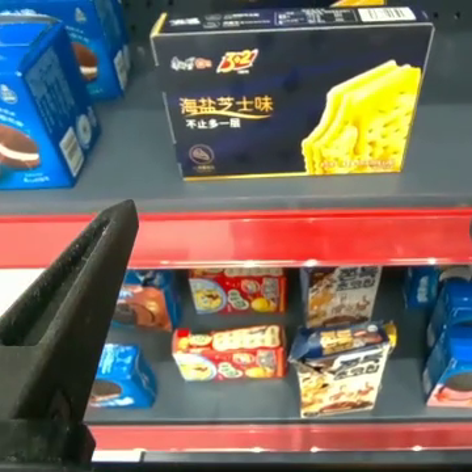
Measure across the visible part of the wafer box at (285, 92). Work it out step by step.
Physical size: about 15.6 cm
Endpoints: (164, 96), (420, 88)
Size in pixels = sqrt((420 - 164)^2 + (96 - 88)^2) = 256 px
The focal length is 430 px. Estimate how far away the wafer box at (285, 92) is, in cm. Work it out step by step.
Depth = focal length * physical size / size in pixels = 430 * 15.6 / 256 = 26.2 cm
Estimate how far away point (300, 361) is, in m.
0.481
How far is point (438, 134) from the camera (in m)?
0.342
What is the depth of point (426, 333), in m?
0.649
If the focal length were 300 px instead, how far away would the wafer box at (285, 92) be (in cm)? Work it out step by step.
Depth = focal length * physical size / size in pixels = 300 * 15.6 / 256 = 18.3 cm
